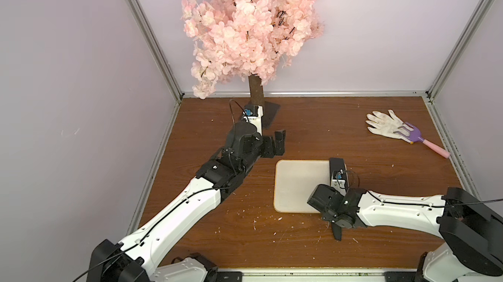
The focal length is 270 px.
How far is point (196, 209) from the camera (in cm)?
49.9
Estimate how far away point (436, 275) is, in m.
0.602
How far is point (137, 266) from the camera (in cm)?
40.0
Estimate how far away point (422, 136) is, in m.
1.064
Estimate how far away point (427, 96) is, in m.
1.264
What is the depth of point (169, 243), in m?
0.459
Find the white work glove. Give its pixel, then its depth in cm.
(379, 123), 112.3 cm
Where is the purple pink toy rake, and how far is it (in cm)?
(415, 136), 106.5 cm
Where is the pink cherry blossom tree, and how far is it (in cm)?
(234, 36), 63.3 cm
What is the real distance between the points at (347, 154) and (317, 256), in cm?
38.5
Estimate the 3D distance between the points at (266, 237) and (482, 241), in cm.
58.7
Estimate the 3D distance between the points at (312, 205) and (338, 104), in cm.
62.6
